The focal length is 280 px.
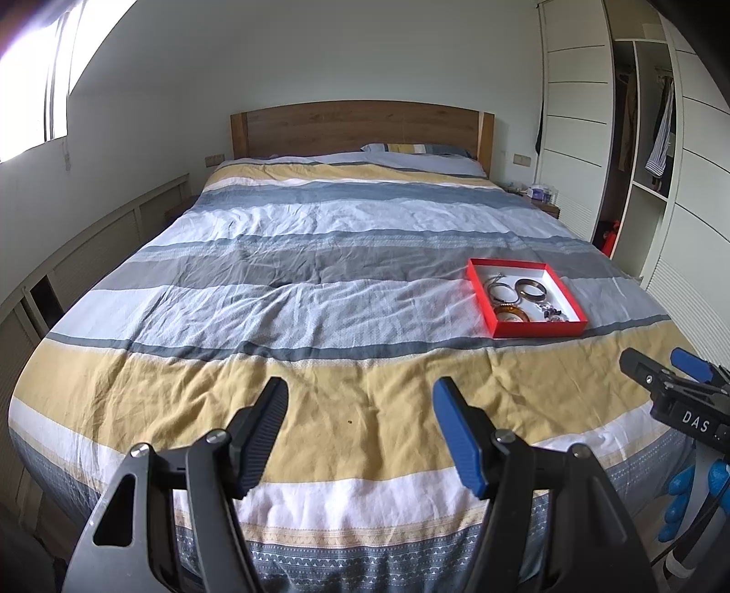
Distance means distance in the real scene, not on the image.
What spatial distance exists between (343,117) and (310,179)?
26.02 inches

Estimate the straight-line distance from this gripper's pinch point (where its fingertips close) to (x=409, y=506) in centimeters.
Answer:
18.1

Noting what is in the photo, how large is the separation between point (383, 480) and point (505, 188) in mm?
2211

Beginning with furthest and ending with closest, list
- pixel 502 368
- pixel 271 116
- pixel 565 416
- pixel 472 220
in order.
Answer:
pixel 271 116 → pixel 472 220 → pixel 502 368 → pixel 565 416

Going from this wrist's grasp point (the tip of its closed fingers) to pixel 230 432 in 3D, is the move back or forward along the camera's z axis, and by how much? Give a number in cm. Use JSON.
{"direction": "back", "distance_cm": 5.3}

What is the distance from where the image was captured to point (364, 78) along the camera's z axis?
142.8 centimetres

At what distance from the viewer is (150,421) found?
0.278 m

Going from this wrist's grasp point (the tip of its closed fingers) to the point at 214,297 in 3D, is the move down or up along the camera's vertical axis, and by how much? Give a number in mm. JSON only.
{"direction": "up", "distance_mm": 55}

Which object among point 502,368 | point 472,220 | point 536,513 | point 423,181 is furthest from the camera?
point 423,181

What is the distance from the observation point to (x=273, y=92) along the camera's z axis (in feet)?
4.726

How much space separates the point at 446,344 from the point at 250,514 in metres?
0.349

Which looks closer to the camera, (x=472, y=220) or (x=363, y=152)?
(x=472, y=220)

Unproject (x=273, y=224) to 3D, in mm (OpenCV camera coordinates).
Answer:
(-276, -261, 827)

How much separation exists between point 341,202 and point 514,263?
0.679m

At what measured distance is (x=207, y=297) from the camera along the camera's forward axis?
1.636 feet

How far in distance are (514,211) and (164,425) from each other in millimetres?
1282

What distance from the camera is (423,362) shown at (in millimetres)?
374

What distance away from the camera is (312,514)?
8.47 inches

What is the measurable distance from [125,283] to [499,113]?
2.387 metres

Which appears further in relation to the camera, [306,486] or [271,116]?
[271,116]

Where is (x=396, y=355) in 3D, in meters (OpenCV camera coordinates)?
(0.050, 0.067, 0.392)

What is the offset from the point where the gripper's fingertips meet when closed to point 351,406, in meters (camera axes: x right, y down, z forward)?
(-0.012, 0.082, 0.187)

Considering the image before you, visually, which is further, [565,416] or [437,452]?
[565,416]

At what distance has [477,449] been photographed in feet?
0.234

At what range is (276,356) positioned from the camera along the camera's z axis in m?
0.389

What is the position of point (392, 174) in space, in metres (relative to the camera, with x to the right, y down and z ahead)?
(0.165, -0.717, 1.391)

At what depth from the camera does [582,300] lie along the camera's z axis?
19.29 inches
